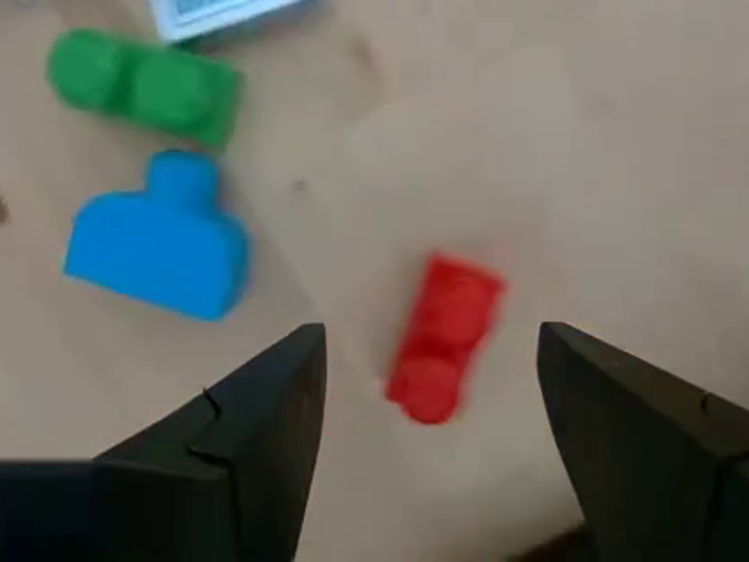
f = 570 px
> On a centred gripper, which side is a bumper pad against the blue block at [158, 246] least needed, right or left?
right
> Would the blue block at [158, 246] be cut away before the middle if you cropped the photo bit by bit from its left side?
yes
